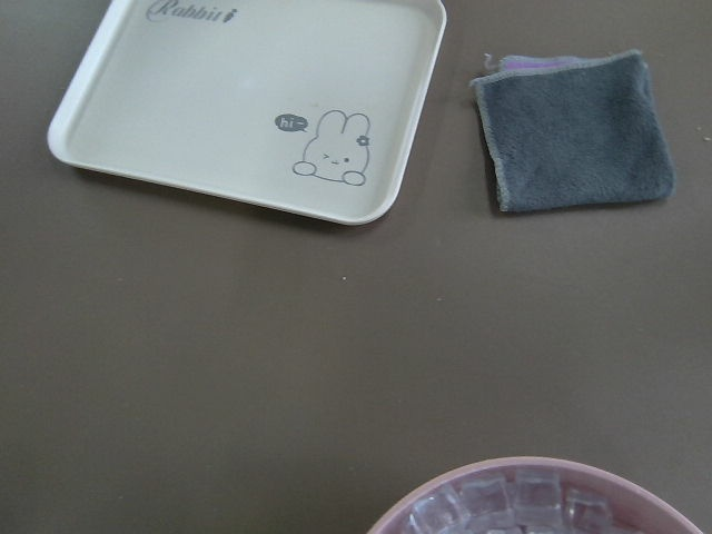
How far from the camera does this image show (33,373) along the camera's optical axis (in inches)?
15.29

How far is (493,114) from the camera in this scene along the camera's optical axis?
39.8 centimetres

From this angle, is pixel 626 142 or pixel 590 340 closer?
pixel 590 340

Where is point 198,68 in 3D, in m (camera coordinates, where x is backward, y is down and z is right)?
(-0.454, -0.174, -0.140)

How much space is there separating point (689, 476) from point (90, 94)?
21.45 inches

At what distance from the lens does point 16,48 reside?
492 mm

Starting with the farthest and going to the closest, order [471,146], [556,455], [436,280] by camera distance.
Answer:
[471,146]
[436,280]
[556,455]

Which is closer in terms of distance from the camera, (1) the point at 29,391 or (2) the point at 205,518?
(2) the point at 205,518

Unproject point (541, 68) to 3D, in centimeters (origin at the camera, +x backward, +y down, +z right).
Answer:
(-40.3, -15.4, 14.4)

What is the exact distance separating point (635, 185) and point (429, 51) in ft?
0.636

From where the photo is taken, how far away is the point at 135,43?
470 mm

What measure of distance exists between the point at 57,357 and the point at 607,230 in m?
0.419

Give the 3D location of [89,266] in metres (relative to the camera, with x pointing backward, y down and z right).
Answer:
(-0.410, 0.001, -0.214)

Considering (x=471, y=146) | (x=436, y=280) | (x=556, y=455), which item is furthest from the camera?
(x=471, y=146)

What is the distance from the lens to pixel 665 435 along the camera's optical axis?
0.325 m

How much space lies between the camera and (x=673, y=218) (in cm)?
36.6

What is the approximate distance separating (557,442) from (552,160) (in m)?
0.198

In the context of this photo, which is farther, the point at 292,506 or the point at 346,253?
the point at 346,253

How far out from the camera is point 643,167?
36.6cm

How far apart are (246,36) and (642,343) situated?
403 millimetres

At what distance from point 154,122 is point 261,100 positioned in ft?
0.314

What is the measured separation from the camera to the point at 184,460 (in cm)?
35.6

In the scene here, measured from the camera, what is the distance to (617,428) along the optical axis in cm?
33.0
